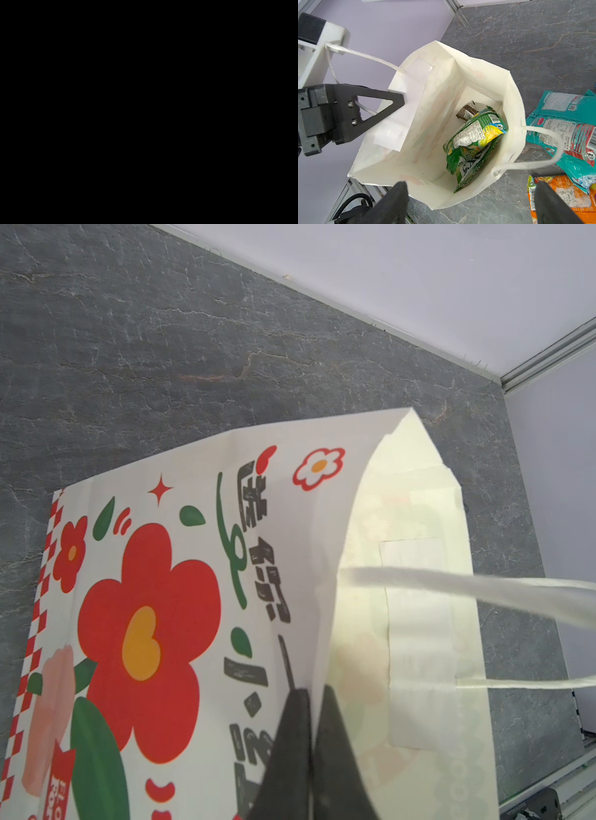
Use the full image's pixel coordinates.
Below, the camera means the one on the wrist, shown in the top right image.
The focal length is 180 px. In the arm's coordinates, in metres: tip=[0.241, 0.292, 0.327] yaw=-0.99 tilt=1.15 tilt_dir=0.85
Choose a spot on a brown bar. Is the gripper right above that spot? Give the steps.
Brown bar: at (468, 110)
Going straight down, the gripper lands at: (558, 210)
Offset right in the image ≈ -0.152 m
Offset up in the image ≈ 0.206 m
Image right, in the arm's axes = (cos(yaw), sin(yaw)) = (cos(-0.99), sin(-0.99)) = (0.549, -0.836)
Image up, in the arm's axes = (-sin(yaw), cos(yaw)) = (0.836, 0.549)
Move = offset right * image right + offset up * image up = -0.152 * (0.549, -0.836) + 0.206 * (0.836, 0.549) = (0.089, 0.240) m
Goal = tip + move = (0.241, 0.292) + (0.089, 0.240) = (0.330, 0.532) m
Distance to move = sqrt(0.089^2 + 0.240^2) = 0.256 m
Lined up (within 0.02 m)? 0.256 >= 0.02, so no
